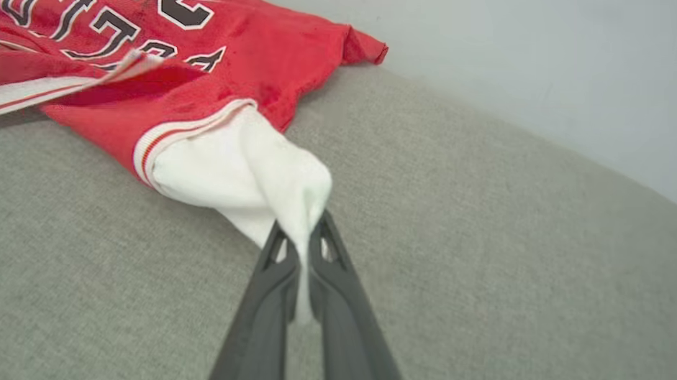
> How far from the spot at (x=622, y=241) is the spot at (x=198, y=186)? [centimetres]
around 30 cm
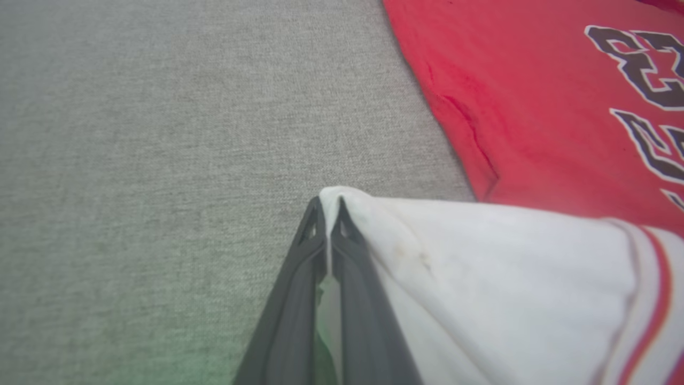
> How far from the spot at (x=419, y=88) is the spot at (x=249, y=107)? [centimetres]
around 9 cm
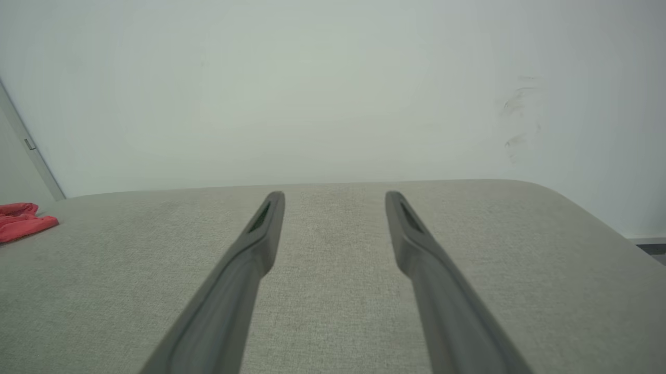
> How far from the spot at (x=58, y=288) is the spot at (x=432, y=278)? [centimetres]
around 43 cm
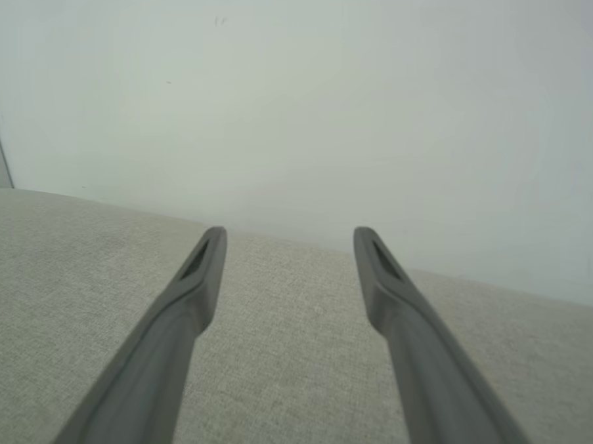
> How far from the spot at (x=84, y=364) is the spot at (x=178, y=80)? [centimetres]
around 48 cm
